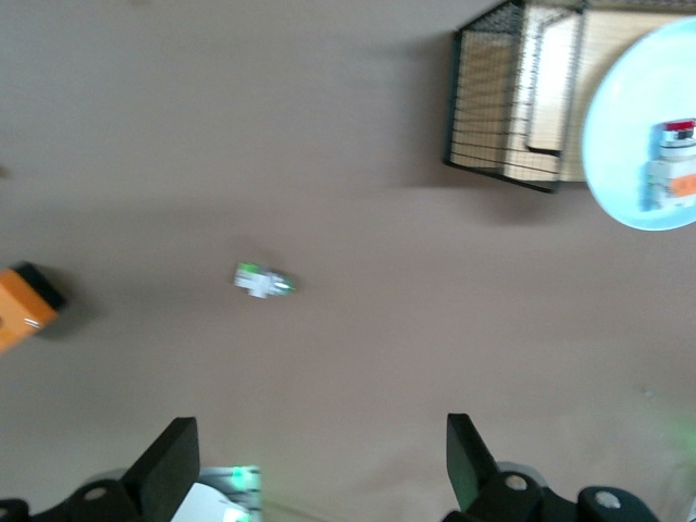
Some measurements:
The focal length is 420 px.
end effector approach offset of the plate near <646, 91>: 233 millimetres
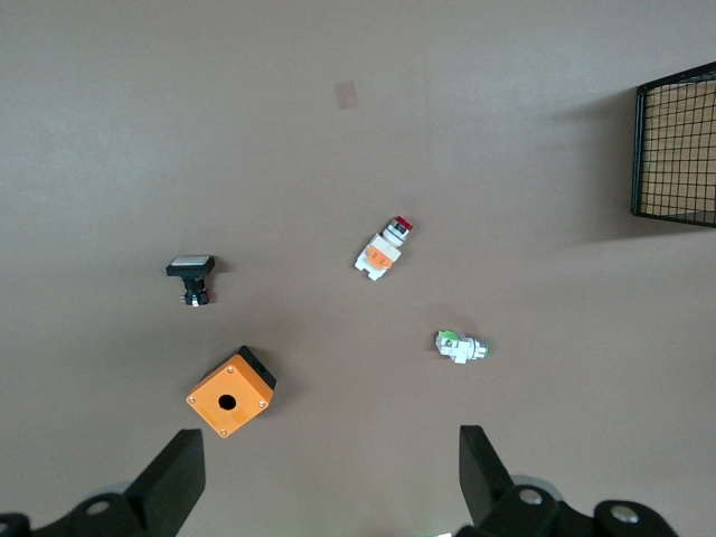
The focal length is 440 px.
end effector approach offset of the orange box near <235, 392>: 352 millimetres
